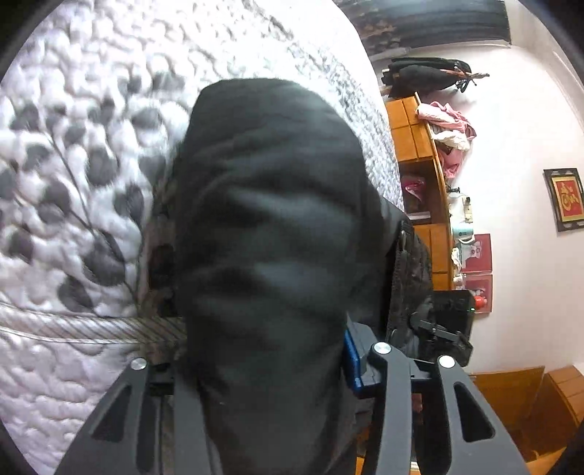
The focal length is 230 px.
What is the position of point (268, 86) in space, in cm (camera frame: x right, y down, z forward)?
(-1.0, -7.0, 7.8)

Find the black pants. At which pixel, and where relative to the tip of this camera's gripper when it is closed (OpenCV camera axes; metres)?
(270, 227), offset (-0.006, -0.041, -0.061)

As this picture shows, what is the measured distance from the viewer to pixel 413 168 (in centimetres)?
176.4

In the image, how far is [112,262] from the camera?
0.291 ft

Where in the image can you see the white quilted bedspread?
(91, 164)

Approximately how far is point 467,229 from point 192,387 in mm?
2035

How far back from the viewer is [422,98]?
171.7 centimetres

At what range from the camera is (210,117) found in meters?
0.080

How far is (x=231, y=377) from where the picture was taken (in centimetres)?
6.3

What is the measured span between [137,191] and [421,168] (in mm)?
2192

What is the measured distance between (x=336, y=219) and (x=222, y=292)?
0.155ft

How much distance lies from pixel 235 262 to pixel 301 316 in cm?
2.8

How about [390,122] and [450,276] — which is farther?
[390,122]

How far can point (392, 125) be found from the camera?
1.797m

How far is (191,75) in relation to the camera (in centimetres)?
11.7

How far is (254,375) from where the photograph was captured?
0.064m

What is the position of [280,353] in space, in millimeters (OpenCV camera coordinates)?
(-3, 34, 67)

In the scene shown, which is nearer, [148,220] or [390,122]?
[148,220]

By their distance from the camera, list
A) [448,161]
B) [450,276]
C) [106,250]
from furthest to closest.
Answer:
[448,161] > [450,276] > [106,250]
